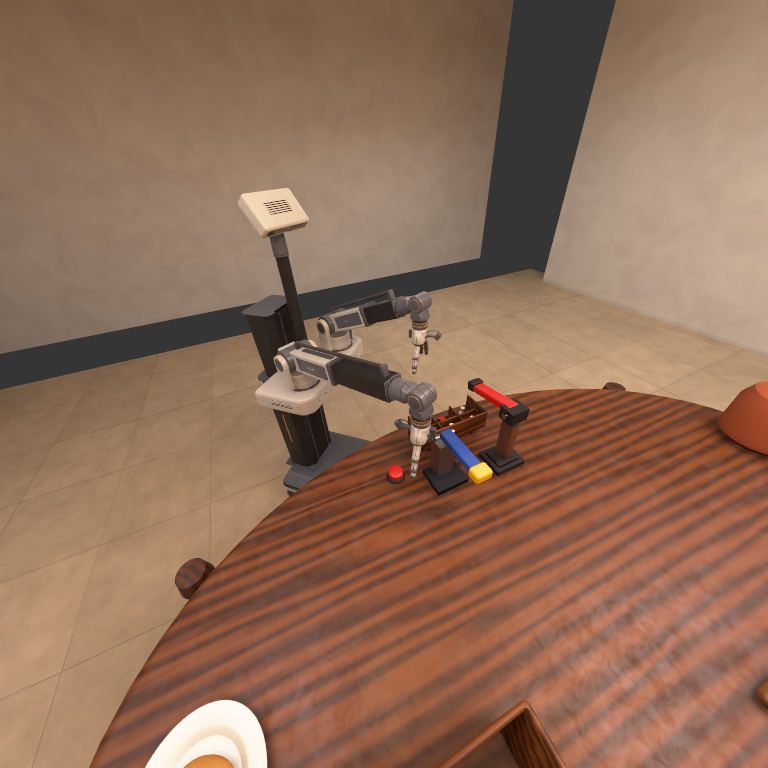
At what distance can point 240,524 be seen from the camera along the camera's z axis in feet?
6.136

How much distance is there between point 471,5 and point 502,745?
22.570 ft

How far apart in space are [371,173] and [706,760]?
5742mm

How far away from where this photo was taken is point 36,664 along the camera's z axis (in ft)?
4.530

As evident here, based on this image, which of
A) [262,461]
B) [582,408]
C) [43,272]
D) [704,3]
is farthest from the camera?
[43,272]

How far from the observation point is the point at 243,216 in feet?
13.938

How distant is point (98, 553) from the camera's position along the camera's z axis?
177.4 cm

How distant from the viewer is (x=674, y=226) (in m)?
3.310

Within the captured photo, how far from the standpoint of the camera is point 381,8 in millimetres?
3722

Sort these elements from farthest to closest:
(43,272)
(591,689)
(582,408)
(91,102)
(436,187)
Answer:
(436,187)
(43,272)
(91,102)
(582,408)
(591,689)

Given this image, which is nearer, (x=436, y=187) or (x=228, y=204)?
(x=228, y=204)

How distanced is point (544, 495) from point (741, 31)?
4.476 meters

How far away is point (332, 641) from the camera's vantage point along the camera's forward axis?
76.2cm

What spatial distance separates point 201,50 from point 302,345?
4.462 meters

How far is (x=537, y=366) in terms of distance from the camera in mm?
3054

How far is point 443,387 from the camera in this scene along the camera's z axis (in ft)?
9.388

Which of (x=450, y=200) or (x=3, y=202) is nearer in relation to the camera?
(x=3, y=202)

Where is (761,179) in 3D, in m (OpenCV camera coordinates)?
(3.385, -1.833, 2.689)

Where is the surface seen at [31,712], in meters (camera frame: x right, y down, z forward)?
(-1.477, 1.376, 1.256)

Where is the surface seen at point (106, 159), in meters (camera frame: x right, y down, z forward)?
(-3.179, -2.572, 3.436)

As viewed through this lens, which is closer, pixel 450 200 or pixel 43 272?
pixel 43 272

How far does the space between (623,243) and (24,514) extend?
6310 millimetres

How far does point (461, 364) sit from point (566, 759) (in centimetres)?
277.0
